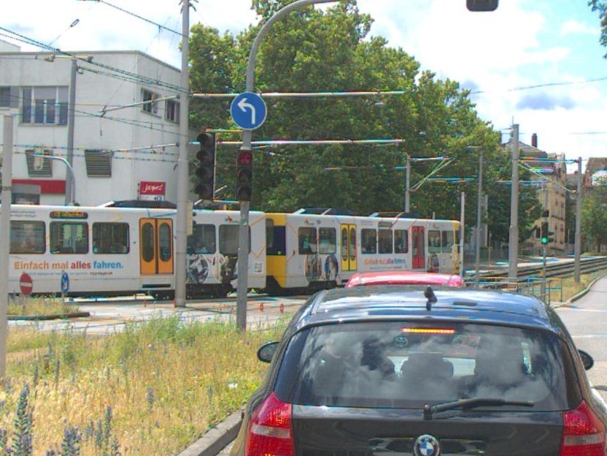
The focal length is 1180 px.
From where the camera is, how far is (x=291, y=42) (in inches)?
2991

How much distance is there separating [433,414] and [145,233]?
137 ft

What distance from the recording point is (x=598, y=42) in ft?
126

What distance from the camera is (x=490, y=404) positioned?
4.36 m

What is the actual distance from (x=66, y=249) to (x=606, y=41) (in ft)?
71.1

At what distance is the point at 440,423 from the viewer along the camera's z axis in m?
4.27

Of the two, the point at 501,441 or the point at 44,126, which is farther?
the point at 44,126

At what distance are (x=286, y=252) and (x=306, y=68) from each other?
2479 cm

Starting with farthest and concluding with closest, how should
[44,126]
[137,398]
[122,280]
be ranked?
[44,126], [122,280], [137,398]

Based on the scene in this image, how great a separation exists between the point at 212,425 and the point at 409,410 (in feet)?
20.1

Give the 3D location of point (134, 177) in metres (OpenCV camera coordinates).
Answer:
(-9.78, -2.79, 69.28)

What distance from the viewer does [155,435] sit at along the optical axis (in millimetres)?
8968

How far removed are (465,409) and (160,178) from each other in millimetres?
69114

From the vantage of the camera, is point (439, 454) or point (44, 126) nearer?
point (439, 454)

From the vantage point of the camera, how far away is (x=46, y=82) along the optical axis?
7109 cm

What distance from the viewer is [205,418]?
10516 millimetres

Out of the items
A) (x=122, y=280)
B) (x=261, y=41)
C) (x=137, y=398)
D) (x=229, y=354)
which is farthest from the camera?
(x=261, y=41)

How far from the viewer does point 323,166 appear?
71.3m

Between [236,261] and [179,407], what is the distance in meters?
37.1

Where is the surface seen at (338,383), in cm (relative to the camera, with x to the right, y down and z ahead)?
(16, 65, 514)

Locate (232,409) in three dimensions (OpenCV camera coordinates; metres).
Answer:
(-0.69, 1.68, 11.46)

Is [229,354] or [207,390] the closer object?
[207,390]

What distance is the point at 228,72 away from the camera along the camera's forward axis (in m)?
76.9
